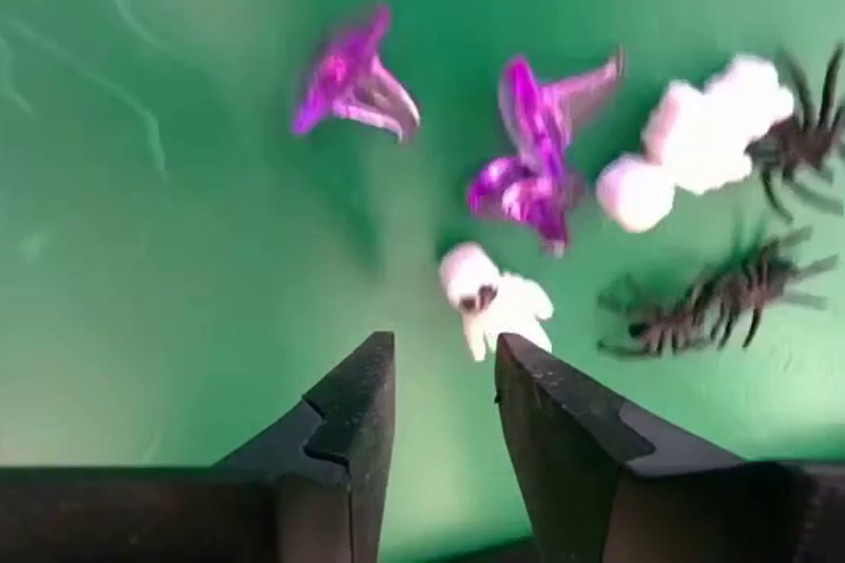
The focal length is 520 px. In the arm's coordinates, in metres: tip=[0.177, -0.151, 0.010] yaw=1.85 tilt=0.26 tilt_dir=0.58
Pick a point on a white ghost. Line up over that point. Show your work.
White ghost: pixel (495, 303)
Going straight down, the gripper lands at: (446, 310)
Gap right in the image ≈ 0.010 m
Gap up in the image ≈ 0.005 m
Image right, in the arm's axes = (cos(yaw), sin(yaw)) = (cos(1.85), sin(1.85)) = (-0.276, 0.961)
Image up, in the arm's axes = (-sin(yaw), cos(yaw)) = (-0.961, -0.276)
Move = gap right × image right + gap up × image up = 0.010 × (-0.276, 0.961) + 0.005 × (-0.961, -0.276) = (-0.008, 0.008) m
Goal = tip + move = (0.177, -0.151) + (-0.008, 0.008) = (0.169, -0.143) m
Distance to move = √((-0.008)² + 0.008²) = 0.011 m
Lined up before moving (within 0.02 m)? 0.011 < 0.02, so yes
